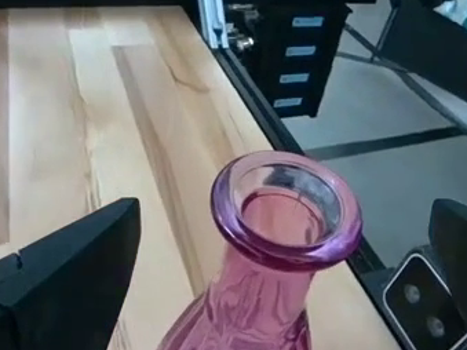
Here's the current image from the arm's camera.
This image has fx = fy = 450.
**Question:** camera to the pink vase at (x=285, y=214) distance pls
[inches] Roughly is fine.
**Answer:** 4

